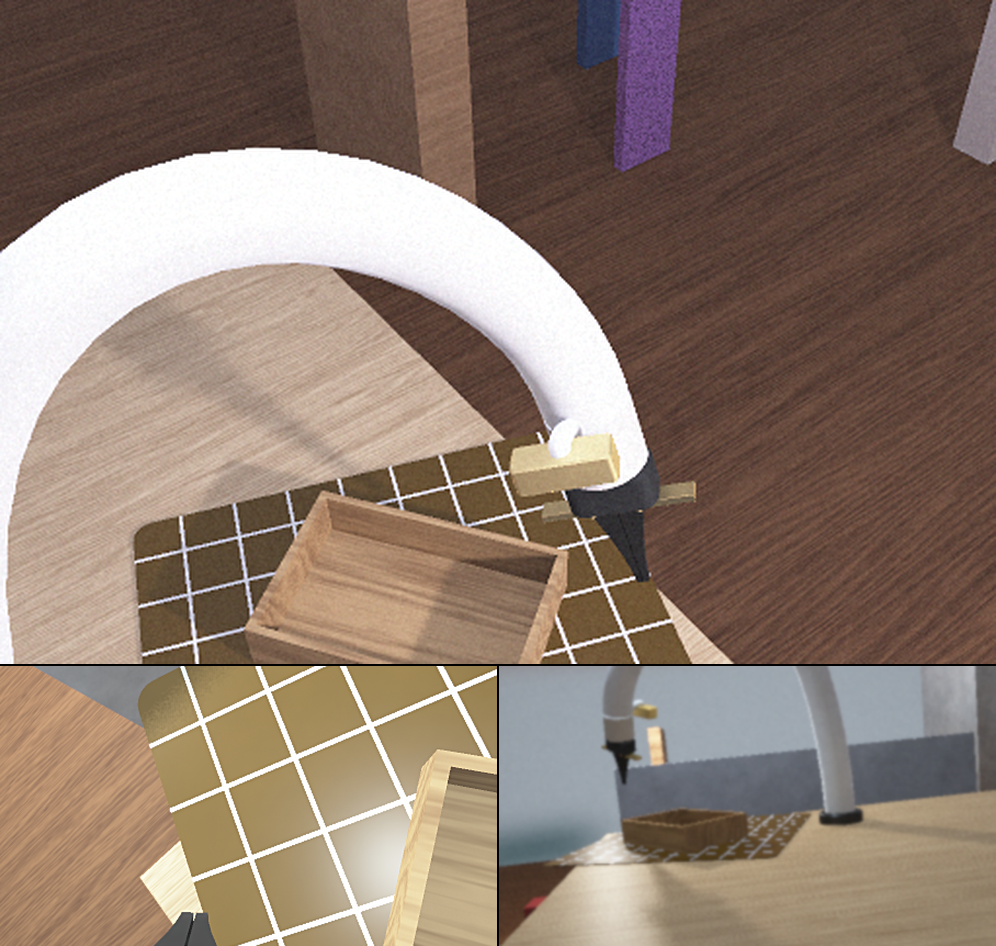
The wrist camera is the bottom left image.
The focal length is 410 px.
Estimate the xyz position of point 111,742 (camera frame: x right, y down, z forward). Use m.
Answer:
(-0.445, -0.207, 1.294)

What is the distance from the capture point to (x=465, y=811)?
228 millimetres

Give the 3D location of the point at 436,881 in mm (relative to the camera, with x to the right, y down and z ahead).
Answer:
(102, 41, 228)

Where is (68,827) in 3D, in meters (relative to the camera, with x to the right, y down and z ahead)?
(-0.586, 0.071, 1.303)

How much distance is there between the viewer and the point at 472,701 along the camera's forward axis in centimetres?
23.5

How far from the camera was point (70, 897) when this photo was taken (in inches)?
50.30

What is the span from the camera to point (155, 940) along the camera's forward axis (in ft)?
3.913

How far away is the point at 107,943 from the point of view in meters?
1.229

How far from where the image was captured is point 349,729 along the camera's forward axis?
25.0cm

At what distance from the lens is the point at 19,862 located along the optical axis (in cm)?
133.8

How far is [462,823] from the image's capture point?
22.8 cm

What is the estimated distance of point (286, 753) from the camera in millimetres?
259
